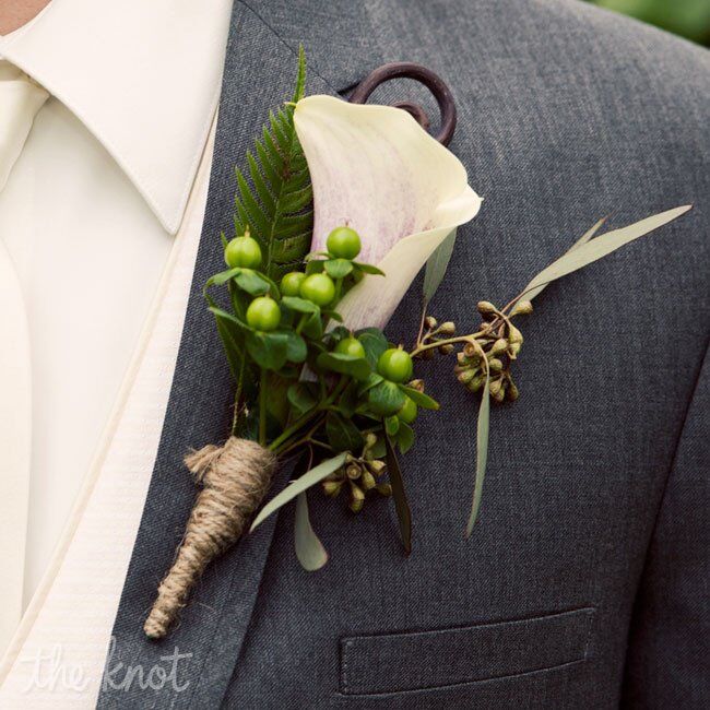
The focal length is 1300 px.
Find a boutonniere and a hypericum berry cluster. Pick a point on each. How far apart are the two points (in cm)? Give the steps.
Boutonniere: at (332, 321), depth: about 51.0 cm
Hypericum berry cluster: at (315, 363), depth: about 49.4 cm
Difference across the image: about 1.7 cm
Depth difference = 51.0 - 49.4 = 1.6 cm
Straight-line distance = sqrt(difference across the image^2 + depth difference^2) = sqrt(1.7^2 + 1.6^2) = 2.3 cm
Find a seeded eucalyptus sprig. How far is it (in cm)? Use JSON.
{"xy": [499, 327], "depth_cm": 55.3}
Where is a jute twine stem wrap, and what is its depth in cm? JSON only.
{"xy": [213, 518], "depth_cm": 52.0}
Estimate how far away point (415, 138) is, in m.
0.49
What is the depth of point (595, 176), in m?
0.62
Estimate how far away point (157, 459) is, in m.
0.55
